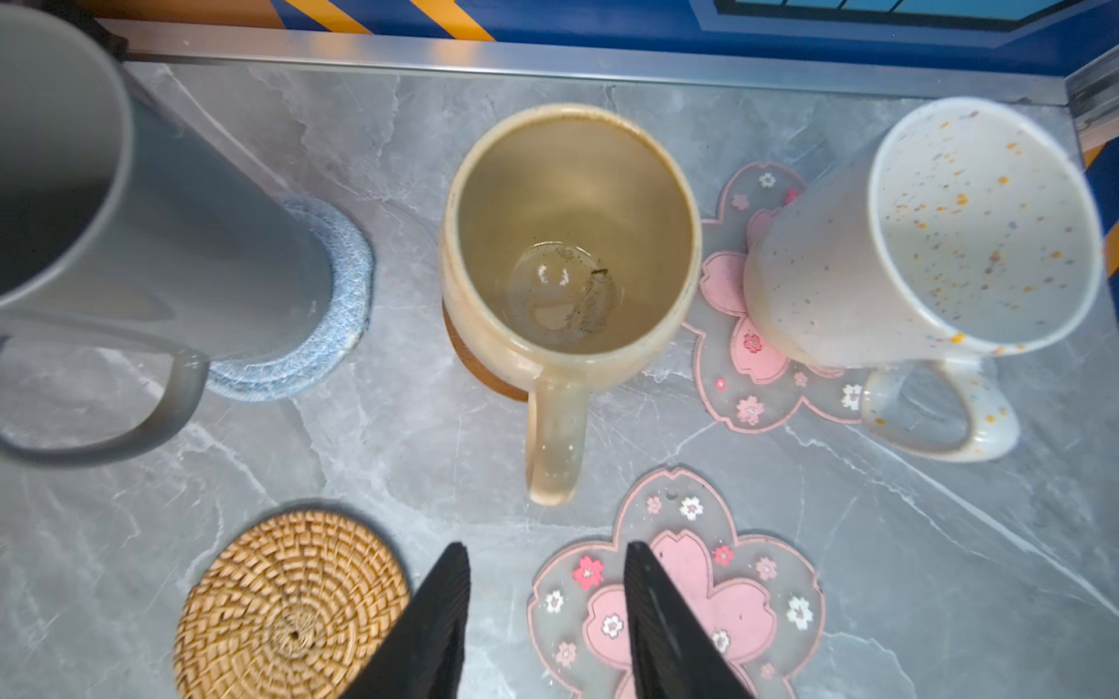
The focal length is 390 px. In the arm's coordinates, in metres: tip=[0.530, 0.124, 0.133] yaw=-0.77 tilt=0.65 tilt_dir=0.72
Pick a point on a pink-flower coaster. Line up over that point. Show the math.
Pink-flower coaster: pixel (748, 583)
Going straight down, the gripper lands at: (536, 485)
Error right in the image ≈ 0.112 m
Error up in the image ≈ -0.047 m
Image right, in the arm's axes = (cos(yaw), sin(yaw)) = (cos(-0.77), sin(-0.77)) = (0.718, -0.696)
Image up, in the arm's axes = (-sin(yaw), cos(yaw)) = (0.696, 0.718)
Move = error right × image right + error up × image up = 0.112 × (0.718, -0.696) + (-0.047) × (0.696, 0.718) = (0.048, -0.112) m
New position = tip + move = (0.530, 0.124) + (0.048, -0.112) = (0.578, 0.012) m
Distance to move = √(0.048² + (-0.112)²) = 0.122 m
Lined up to begin with (within 0.02 m)? 0.122 ≥ 0.02, so no
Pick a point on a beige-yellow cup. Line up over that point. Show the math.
Beige-yellow cup: pixel (580, 289)
Going straight down, the gripper lands at: (536, 485)
Error right in the image ≈ 0.022 m
Error up in the image ≈ 0.098 m
Image right, in the arm's axes = (cos(yaw), sin(yaw)) = (cos(-0.77), sin(-0.77)) = (0.718, -0.696)
Image up, in the arm's axes = (-sin(yaw), cos(yaw)) = (0.696, 0.718)
Move = error right × image right + error up × image up = 0.022 × (0.718, -0.696) + 0.098 × (0.696, 0.718) = (0.084, 0.055) m
New position = tip + move = (0.530, 0.124) + (0.084, 0.055) = (0.614, 0.179) m
Distance to move = √(0.084² + 0.055²) = 0.100 m
Lined up to begin with (within 0.02 m)? 0.100 ≥ 0.02, so no
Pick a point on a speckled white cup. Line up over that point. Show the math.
Speckled white cup: pixel (934, 258)
Going straight down, the gripper lands at: (536, 485)
Error right in the image ≈ 0.193 m
Error up in the image ≈ 0.106 m
Image right, in the arm's axes = (cos(yaw), sin(yaw)) = (cos(-0.77), sin(-0.77)) = (0.718, -0.696)
Image up, in the arm's axes = (-sin(yaw), cos(yaw)) = (0.696, 0.718)
Move = error right × image right + error up × image up = 0.193 × (0.718, -0.696) + 0.106 × (0.696, 0.718) = (0.212, -0.058) m
New position = tip + move = (0.530, 0.124) + (0.212, -0.058) = (0.742, 0.066) m
Distance to move = √(0.212² + (-0.058)²) = 0.220 m
Lined up to begin with (within 0.02 m)? 0.220 ≥ 0.02, so no
